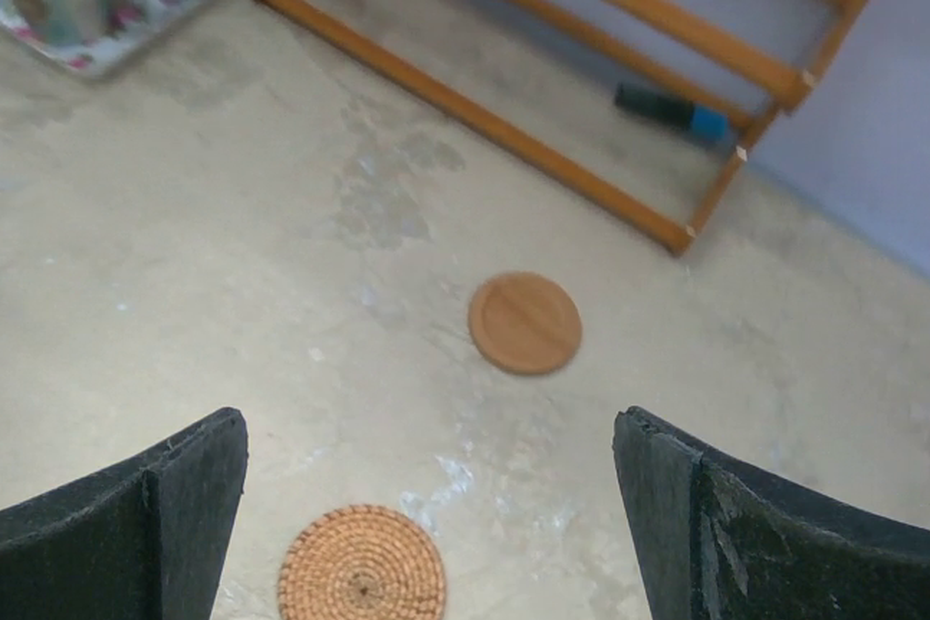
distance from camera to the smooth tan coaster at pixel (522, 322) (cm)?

Around 49.7 cm

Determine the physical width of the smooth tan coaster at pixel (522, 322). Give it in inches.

Around 3.6 in

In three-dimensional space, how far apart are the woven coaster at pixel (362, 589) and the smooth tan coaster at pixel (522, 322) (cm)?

Around 23.1 cm

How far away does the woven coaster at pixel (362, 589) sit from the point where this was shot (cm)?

Around 40.4 cm

